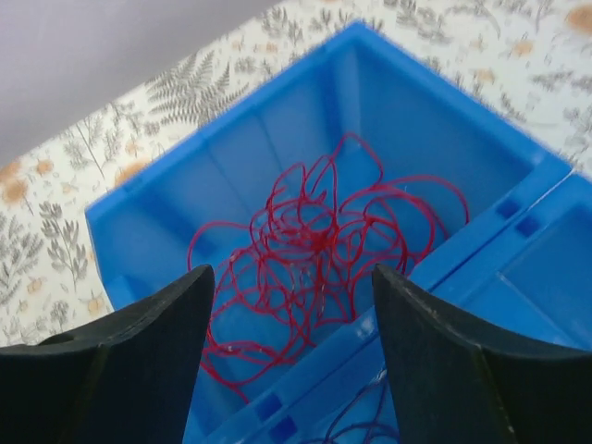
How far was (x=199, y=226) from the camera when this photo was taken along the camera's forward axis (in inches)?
10.32

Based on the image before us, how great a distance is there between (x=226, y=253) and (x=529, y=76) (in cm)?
30.6

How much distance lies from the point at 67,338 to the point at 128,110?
0.378 meters

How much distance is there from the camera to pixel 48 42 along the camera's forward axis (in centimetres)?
37.2

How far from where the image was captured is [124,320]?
3.43 inches

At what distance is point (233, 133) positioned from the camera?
219 millimetres

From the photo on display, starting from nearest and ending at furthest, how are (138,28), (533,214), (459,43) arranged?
1. (533,214)
2. (459,43)
3. (138,28)

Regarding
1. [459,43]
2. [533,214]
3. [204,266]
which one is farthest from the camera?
[459,43]

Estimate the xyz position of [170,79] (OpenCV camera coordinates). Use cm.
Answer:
(-14.0, -16.3, 40.1)

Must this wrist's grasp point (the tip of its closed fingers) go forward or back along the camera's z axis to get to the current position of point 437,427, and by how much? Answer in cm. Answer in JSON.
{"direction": "back", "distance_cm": 6.5}

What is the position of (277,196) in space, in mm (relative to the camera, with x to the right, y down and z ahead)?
(-15, -24, 293)

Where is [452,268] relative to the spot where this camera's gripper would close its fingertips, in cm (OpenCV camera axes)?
(6.9, -0.1, 0.6)

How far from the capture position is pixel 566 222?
16.8 cm

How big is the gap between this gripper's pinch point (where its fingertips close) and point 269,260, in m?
0.138

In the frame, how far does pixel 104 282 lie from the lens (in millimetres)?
246

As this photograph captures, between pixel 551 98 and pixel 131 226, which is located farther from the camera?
pixel 551 98

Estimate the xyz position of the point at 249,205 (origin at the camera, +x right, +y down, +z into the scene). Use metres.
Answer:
(-0.036, -0.016, 0.282)

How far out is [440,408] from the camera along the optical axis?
0.271 ft

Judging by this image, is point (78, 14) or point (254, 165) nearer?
point (254, 165)

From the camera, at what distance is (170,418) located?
0.102m

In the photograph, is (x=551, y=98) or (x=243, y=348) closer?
(x=243, y=348)

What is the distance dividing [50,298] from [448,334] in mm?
347

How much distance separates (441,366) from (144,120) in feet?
1.264

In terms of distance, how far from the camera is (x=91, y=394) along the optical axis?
6.3cm

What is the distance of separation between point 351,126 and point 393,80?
0.073 m

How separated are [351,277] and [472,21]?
0.288 meters

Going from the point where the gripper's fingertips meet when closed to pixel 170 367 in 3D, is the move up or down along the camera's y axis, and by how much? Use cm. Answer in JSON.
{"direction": "down", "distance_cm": 2.1}
